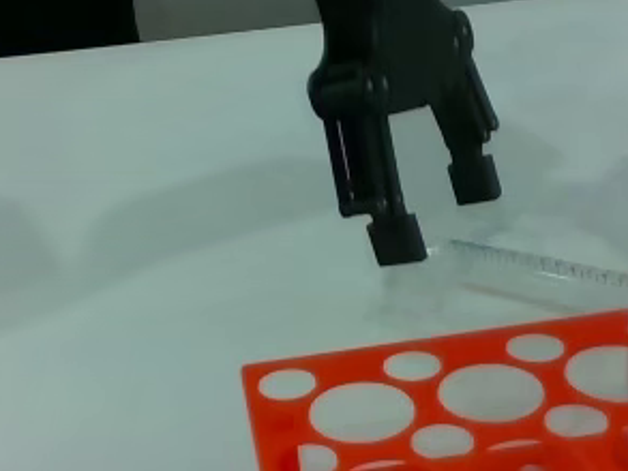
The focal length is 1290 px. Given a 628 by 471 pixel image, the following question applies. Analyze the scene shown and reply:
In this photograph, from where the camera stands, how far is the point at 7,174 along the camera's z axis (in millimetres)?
652

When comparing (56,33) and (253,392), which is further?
(56,33)

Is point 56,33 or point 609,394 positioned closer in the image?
point 609,394

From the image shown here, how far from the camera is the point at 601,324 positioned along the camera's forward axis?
1.318ft

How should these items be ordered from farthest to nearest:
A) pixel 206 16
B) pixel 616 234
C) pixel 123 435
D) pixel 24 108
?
pixel 206 16 > pixel 24 108 > pixel 616 234 > pixel 123 435

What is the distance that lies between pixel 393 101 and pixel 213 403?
131 millimetres

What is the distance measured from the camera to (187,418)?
0.471 m

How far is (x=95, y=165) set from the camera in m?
0.654

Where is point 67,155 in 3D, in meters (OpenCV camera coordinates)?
(-0.126, -0.041, 0.668)

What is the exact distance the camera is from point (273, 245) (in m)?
0.578

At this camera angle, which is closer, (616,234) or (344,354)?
(344,354)

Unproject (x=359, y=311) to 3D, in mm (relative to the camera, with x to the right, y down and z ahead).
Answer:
(18, 31, 528)

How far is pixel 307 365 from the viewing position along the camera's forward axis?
39.8 centimetres

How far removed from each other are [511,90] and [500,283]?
197 millimetres

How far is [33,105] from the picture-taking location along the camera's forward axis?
0.722 metres

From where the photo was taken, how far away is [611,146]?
0.648m

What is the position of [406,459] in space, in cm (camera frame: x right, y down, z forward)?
(2.6, 6.3, 36.3)

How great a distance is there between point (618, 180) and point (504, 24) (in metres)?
0.210

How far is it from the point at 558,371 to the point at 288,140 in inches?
12.23

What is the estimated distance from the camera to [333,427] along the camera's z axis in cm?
43.0

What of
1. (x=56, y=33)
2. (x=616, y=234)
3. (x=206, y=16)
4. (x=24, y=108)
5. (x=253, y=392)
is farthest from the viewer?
(x=206, y=16)

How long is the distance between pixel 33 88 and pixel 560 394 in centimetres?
45.2

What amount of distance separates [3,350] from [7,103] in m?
0.247
